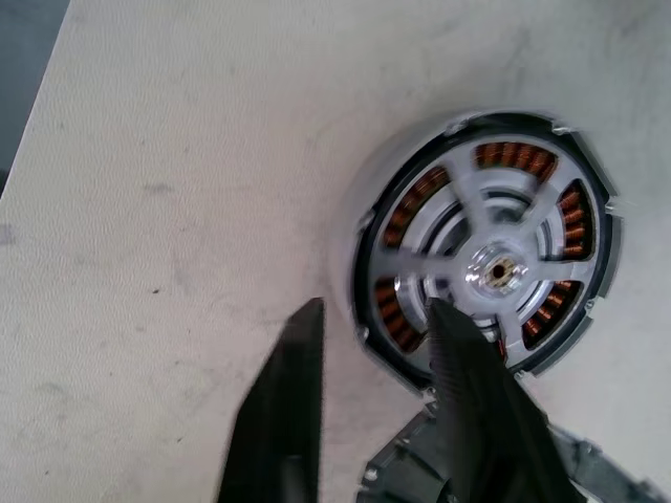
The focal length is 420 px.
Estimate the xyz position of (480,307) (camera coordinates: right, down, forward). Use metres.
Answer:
(0.045, 0.019, 0.125)

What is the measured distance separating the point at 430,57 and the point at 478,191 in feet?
0.150

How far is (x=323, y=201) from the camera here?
13.4 cm

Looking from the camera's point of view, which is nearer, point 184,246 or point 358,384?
point 184,246

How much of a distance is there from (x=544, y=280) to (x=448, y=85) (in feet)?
0.230

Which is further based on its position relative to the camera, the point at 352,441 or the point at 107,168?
the point at 352,441

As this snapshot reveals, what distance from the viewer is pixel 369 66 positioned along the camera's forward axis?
125 mm

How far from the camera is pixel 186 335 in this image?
13.6 cm

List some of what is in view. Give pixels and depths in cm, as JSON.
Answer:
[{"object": "motor housing", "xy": [515, 160], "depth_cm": 12.2}, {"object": "spoked rotor", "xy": [485, 212], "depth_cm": 12.0}]

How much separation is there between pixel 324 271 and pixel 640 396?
0.185 meters

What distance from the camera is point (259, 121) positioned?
0.122 metres

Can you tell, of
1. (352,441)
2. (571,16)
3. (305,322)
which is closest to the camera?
(305,322)

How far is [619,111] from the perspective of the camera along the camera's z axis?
15.4 cm

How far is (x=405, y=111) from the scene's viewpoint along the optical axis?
13.2cm

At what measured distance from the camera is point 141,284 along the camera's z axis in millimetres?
127

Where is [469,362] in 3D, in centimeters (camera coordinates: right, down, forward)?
(2.5, 2.1, 7.5)

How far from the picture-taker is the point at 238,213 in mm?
128

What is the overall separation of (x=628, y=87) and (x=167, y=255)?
6.82 inches
